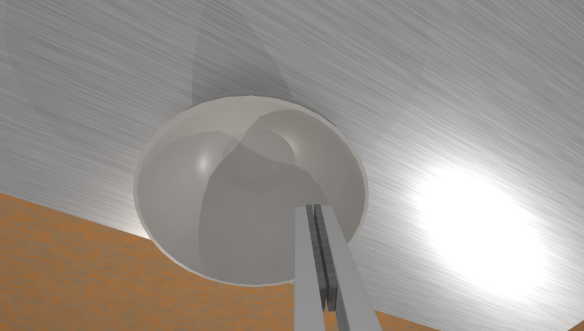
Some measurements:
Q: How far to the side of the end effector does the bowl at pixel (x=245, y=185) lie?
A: left: 4.6 cm
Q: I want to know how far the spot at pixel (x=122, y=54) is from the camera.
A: 25.7 cm
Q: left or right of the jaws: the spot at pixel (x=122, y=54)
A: left
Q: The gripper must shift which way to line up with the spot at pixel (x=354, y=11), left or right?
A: right
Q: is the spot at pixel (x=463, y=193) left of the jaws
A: no
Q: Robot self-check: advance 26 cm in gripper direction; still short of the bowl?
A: no
